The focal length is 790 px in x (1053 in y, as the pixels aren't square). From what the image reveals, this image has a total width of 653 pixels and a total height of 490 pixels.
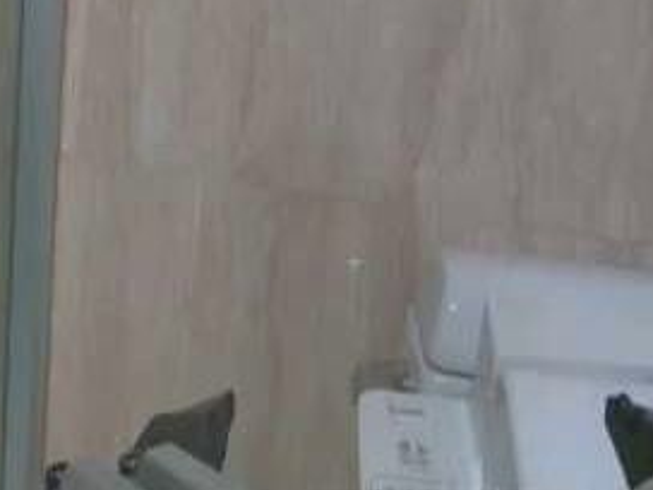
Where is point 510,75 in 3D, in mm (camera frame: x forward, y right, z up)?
(788, 191, 132)

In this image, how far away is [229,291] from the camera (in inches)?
32.02

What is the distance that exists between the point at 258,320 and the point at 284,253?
59 millimetres

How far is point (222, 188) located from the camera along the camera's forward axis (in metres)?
0.801

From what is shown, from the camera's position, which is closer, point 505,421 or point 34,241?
point 505,421

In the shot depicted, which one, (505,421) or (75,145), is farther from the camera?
(75,145)

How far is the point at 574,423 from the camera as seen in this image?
50.2 cm

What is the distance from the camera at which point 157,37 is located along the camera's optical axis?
78.1cm

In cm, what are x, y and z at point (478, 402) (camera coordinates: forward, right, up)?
(60.1, 11.8, -9.1)

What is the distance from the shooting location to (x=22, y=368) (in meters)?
0.761

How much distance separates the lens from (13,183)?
0.732 meters

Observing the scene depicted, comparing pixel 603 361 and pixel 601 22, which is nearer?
pixel 603 361

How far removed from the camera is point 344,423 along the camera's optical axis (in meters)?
0.844

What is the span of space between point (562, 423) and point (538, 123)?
13.78 inches

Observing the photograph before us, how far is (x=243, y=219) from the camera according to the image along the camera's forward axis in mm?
805

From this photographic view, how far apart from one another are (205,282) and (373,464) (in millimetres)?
307

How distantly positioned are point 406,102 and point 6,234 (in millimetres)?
390

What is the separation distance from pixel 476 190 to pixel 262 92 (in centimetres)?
23.4

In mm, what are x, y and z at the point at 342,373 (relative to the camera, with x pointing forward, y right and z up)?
(830, 18, -100)

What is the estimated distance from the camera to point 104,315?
0.813 metres

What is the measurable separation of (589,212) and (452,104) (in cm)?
17.2
